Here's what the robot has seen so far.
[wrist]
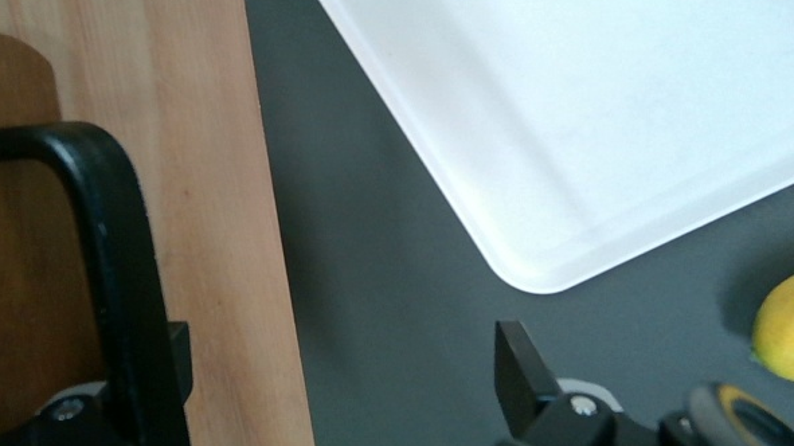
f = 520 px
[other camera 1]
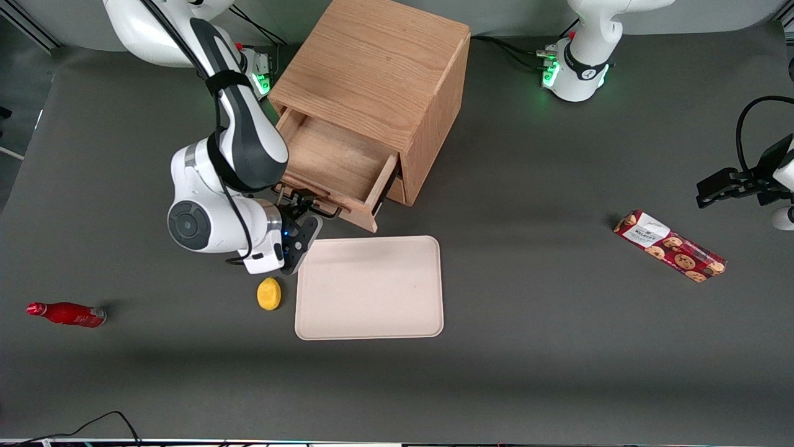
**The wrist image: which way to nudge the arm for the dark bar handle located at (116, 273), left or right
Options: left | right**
left

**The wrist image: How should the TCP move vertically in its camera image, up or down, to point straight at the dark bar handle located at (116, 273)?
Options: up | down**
up

